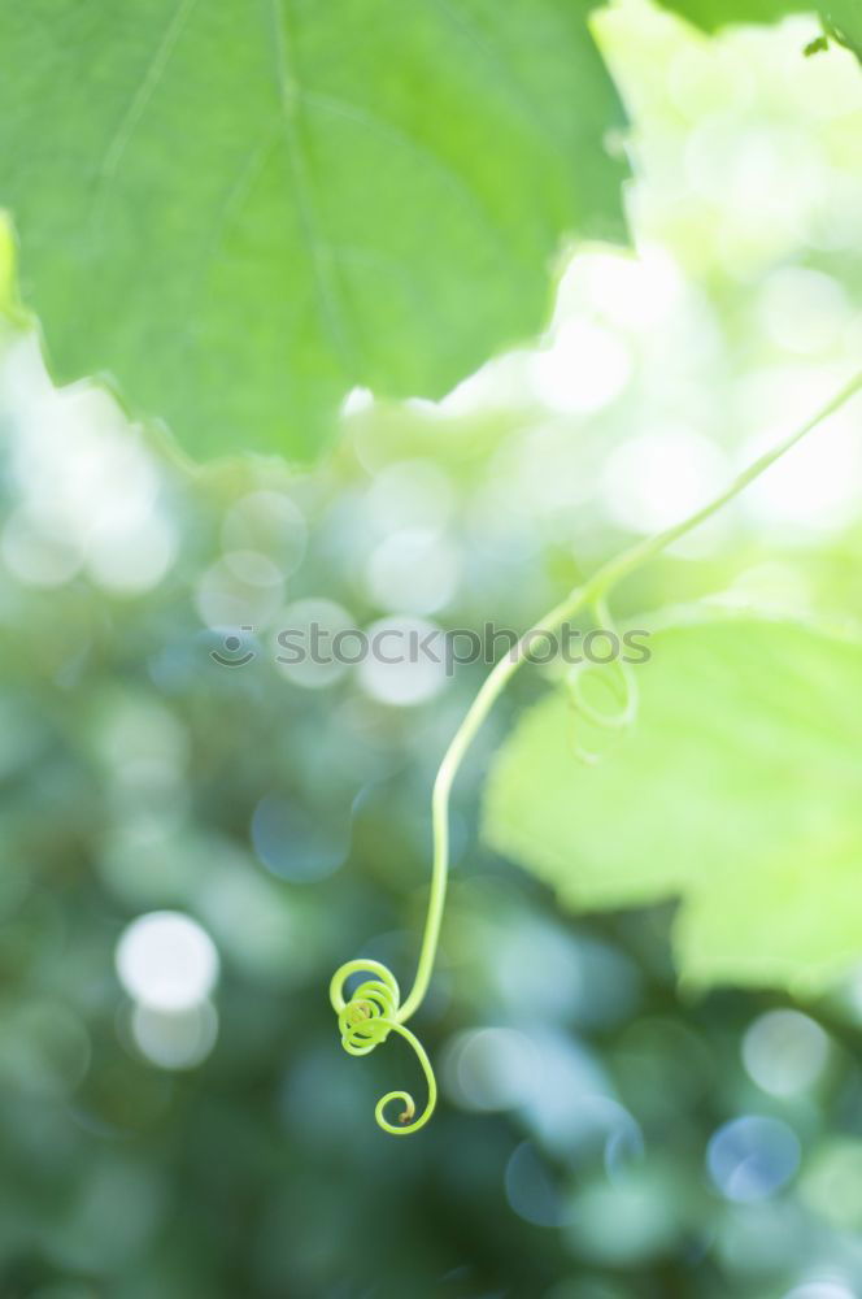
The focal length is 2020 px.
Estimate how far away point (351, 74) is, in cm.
27.9
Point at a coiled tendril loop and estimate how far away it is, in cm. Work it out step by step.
Location: (374, 1030)
Opposite edges: (351, 961), (417, 1130)
Apparent span = sqrt((417 - 351)^2 + (1130 - 961)^2) = 181 px
True span: about 2.7 cm
Distance = focal length * true span / apparent span = 2020 * 2.7 / 181 = 30.1 cm
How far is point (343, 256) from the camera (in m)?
0.285
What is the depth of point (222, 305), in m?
0.288
